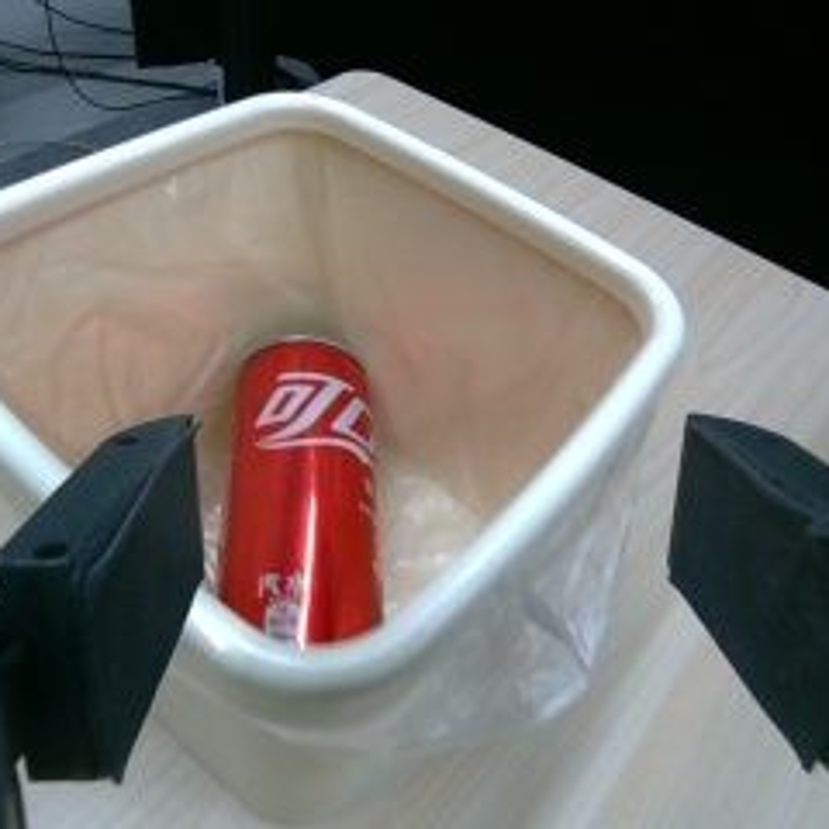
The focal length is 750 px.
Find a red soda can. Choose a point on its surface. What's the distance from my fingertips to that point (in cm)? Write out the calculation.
Where the fingertips would meet: at (447, 464), depth ~ 11.4 cm
Red soda can: at (302, 495), depth ~ 25.0 cm
Forward = object depth - fingertip depth = 25.0 - 11.4 = 13.6 cm
Right of the fingertips ~ -3.7 cm
Down from the fingertips ~ 1.9 cm
Straight-line distance = sqrt(forward**2 + right**2 + down**2) = sqrt(13.6**2 + (-3.7)**2 + 1.9**2) = 14.2 cm
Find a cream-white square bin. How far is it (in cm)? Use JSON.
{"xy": [291, 115], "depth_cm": 24.5}
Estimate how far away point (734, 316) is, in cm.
43.1
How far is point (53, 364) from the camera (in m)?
0.228
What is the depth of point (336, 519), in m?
0.250
